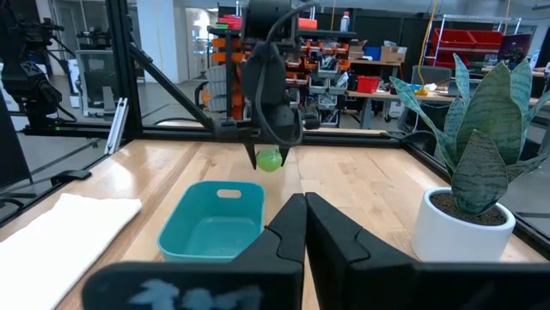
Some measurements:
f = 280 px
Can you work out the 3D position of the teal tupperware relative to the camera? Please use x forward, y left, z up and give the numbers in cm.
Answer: (38.4, 8.8, -9.4)
